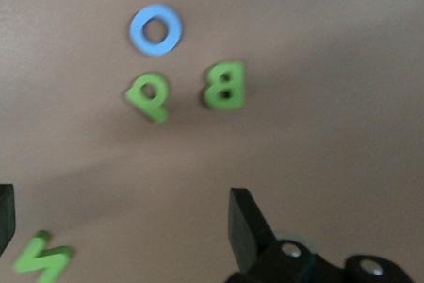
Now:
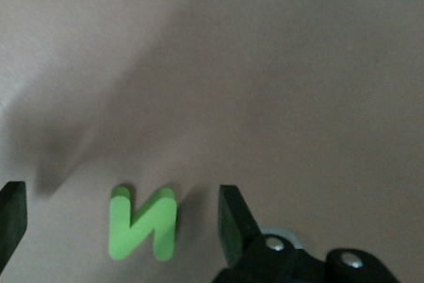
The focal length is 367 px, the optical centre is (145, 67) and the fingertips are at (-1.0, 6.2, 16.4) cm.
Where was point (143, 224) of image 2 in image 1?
[42, 261]
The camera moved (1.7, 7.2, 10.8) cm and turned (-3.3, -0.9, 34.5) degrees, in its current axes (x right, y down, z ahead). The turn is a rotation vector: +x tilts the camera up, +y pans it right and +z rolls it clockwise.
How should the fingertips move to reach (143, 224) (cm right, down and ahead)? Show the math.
In image 1: (42, 261)
Lens distortion: small, but the parallax is too slight for a reliable depth
Estimated depth ≈ 16.3 cm
Right of the camera = (x - centre x) · depth / focal length = (143 - 145) · 16.3 / 367 = -0.1 cm
Down from the camera = (y - centre y) · depth / focal length = (224 - 67) · 16.3 / 367 = 7.0 cm
Offset = (right, down, depth) - fingertips = (-0.1, 7.0, 16.3) - (-1.0, 6.2, 16.4) = (0.9, 0.8, -0.1) cm
Between the fingers? yes
